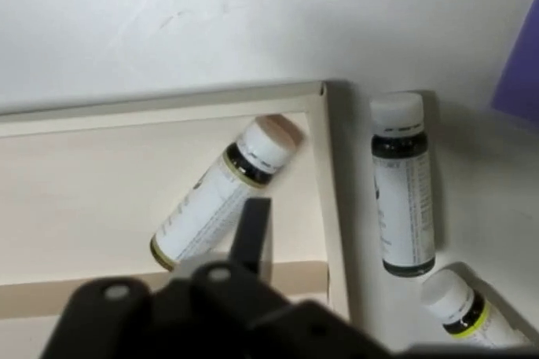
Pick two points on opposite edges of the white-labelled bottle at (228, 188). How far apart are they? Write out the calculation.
True span ≈ 8.5 cm
Edges: (162, 266), (288, 119)
Span in the image = √((288 - 162)² + (266 - 119)²) = 194 px
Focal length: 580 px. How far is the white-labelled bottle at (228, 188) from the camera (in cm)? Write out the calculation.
Depth = focal length · true span / span in the image = 580 · 8.5 / 194 = 25.4 cm
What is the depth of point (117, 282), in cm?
10.9
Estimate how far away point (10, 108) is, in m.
0.26
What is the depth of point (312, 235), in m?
0.27
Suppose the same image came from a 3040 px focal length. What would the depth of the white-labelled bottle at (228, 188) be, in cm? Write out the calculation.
Depth = focal length · true span / span in the image = 3040 · 8.5 / 194 = 133.2 cm
